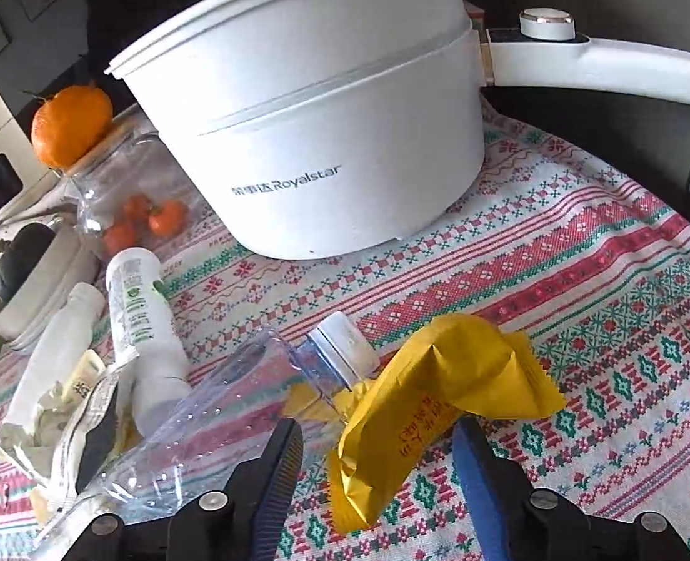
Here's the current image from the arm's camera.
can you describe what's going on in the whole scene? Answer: two dark gripper fingers are positioned around a crumpled yellow packet, with a clear plastic bottle lying right beside it. a big white royalstar pot with a long handle stands behind them. off to the left there are white bottles, some wrappers, a clear container with small red-orange fruit and a larger orange fruit by its top.
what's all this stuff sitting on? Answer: it's on a surface covered with a patterned cloth that has red, green and white stripes and little motifs.
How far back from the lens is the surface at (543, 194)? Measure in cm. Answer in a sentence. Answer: It's about 23.4 cm away.
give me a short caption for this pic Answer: a gripper reaches toward a yellow packet on a cluttered table.
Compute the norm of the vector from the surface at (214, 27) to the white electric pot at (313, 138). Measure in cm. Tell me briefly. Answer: Best guess: 7.4 cm.
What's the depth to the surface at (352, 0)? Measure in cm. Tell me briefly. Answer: Estimated at 13.2 cm.
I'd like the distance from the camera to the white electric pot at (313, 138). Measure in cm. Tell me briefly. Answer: 17.7 cm, roughly.
